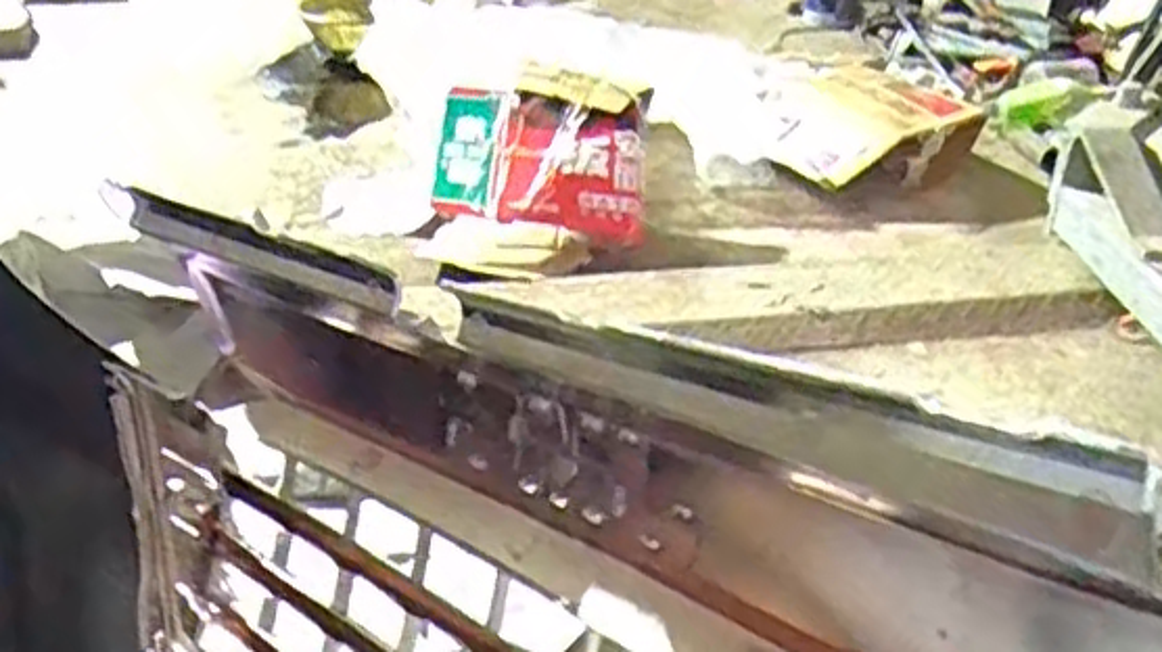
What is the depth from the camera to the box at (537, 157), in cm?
193.0
